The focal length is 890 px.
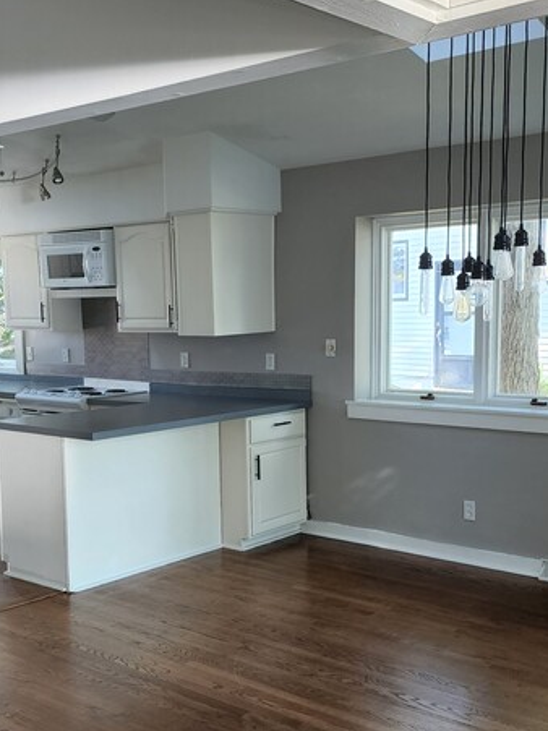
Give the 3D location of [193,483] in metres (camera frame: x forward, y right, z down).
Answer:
(5.15, -0.47, 0.69)

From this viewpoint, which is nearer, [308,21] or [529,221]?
[308,21]

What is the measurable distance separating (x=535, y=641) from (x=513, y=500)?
1101 millimetres

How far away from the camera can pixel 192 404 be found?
5453mm

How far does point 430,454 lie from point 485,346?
2.24 feet

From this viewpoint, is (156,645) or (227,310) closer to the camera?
(156,645)

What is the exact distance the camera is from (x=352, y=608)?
4.24 meters

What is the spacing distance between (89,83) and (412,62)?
202 cm

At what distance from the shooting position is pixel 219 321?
5361mm

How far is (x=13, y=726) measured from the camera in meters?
3.02

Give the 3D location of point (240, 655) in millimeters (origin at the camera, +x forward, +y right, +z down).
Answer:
(3665, -139, 1216)

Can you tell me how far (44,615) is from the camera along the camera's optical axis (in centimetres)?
414

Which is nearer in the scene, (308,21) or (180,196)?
(308,21)

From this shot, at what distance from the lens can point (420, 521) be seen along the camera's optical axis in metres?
5.17

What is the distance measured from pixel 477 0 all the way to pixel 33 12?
4.30 feet

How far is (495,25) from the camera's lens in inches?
72.0

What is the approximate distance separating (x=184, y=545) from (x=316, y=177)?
7.67 ft

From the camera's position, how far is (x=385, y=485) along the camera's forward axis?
5.31 metres

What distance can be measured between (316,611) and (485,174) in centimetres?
248

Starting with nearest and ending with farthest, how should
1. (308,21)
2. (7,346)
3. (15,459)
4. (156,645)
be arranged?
(308,21) < (156,645) < (15,459) < (7,346)

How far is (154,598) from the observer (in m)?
4.37

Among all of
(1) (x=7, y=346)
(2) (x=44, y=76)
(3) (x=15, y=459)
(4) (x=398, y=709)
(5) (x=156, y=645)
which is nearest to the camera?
(2) (x=44, y=76)

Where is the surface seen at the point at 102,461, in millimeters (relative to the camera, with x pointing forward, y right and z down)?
(4590, -890, 500)
